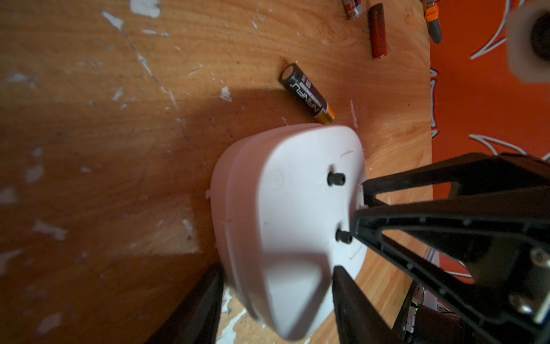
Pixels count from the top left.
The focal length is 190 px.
**Question:** Left or right: where is the black-and-gold AA battery at <296, 82> relative to the jaws?
**Answer:** right

**Question:** In the end effector frame, what up/down move lines me up with the black-and-gold AA battery at <296, 82> in cm? Roughly is fine.
**Answer:** up 8 centimeters

**Question:** Along the approach direction, how far is the black-and-gold AA battery at <296, 82> past the fingertips in cm? Roughly is fine.
**Answer:** roughly 6 centimeters

